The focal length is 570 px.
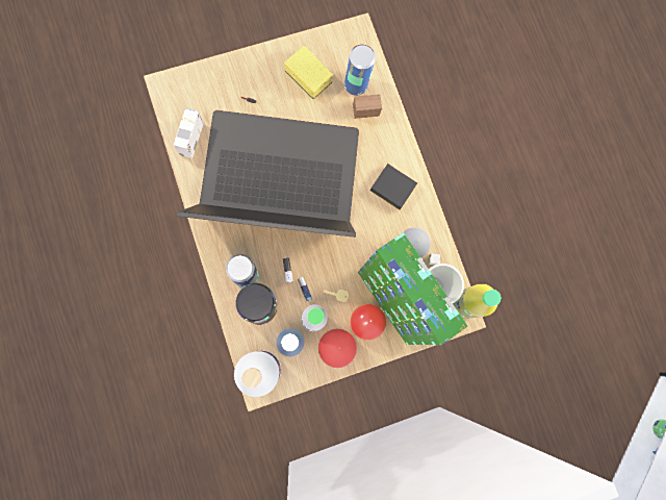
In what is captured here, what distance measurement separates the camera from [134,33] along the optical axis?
213.2 cm

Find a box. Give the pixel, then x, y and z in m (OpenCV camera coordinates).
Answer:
(410, 295), at (0.124, 0.072, 0.917)

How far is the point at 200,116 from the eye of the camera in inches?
47.37

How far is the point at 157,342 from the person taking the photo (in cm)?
195.8

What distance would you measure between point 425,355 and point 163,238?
1.006 metres

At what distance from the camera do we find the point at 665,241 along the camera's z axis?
2136 mm

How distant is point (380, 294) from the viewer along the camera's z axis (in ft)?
3.696

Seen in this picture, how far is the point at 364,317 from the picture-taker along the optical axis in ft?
3.725

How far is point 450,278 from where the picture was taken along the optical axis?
3.859 ft

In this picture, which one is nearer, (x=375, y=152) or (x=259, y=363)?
(x=259, y=363)

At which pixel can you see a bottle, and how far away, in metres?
(478,301), 1.057 metres

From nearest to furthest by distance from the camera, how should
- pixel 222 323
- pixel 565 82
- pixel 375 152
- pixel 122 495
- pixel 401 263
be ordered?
pixel 401 263 → pixel 222 323 → pixel 375 152 → pixel 122 495 → pixel 565 82

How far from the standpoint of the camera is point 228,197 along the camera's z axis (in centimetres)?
121.0

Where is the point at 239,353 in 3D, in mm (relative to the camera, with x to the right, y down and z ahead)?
(-190, 212, 1173)

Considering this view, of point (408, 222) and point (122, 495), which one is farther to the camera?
point (122, 495)

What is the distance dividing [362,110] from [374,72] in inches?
4.73

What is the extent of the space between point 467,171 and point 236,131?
1141 mm

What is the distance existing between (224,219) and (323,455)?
43.53 inches

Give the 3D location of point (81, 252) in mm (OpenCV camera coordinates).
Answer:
(-872, 9, 1990)
